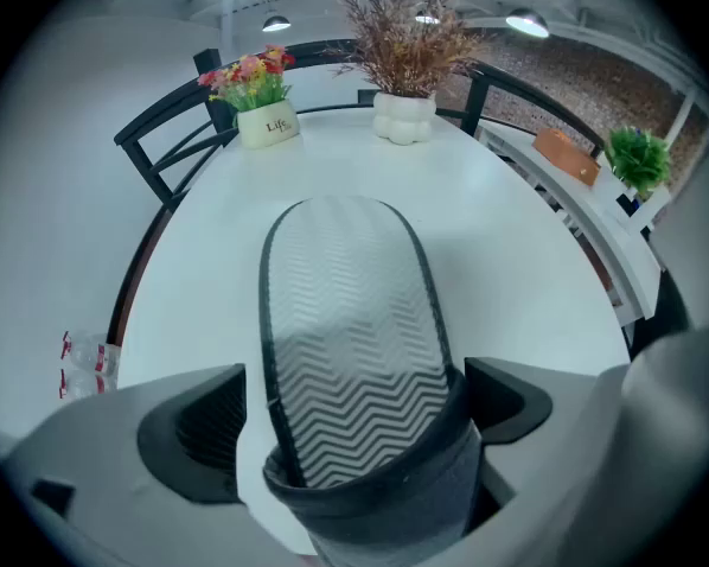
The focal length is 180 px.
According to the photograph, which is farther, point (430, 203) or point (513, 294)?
point (430, 203)

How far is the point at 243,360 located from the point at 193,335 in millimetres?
53

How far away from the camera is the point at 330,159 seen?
225 mm

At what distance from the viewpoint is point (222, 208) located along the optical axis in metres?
0.189

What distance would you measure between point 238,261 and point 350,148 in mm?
234

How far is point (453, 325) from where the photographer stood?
0.123 m

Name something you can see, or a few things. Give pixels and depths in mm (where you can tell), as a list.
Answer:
- slipper [351, 332]
- table [505, 261]: 146 mm

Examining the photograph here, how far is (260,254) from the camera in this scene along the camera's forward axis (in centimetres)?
15.4

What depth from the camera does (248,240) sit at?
163 mm

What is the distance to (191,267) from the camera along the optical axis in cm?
15.1

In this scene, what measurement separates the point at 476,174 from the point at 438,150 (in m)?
0.083

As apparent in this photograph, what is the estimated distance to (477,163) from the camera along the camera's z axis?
233mm

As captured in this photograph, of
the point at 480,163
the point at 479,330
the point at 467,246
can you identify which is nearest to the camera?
the point at 479,330

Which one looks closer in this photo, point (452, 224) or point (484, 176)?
point (452, 224)

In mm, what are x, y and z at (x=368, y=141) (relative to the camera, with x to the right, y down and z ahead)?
(23, -239, 253)

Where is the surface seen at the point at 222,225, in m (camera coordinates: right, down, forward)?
(-0.153, -0.066, 0.174)

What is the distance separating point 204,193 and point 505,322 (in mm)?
403

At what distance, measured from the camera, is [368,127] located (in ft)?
0.941
